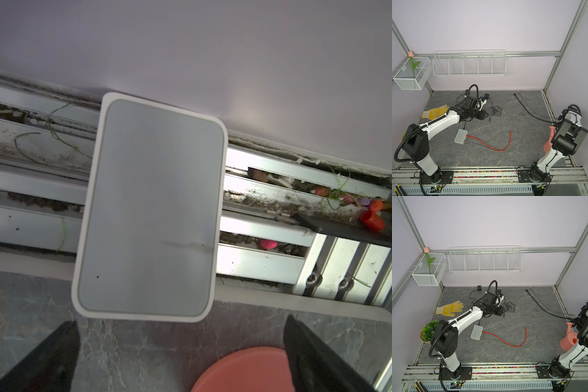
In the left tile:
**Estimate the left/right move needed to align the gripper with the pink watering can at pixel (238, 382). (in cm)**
right by 4.0 cm

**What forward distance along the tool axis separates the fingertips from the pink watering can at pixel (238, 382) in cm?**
2.9 cm

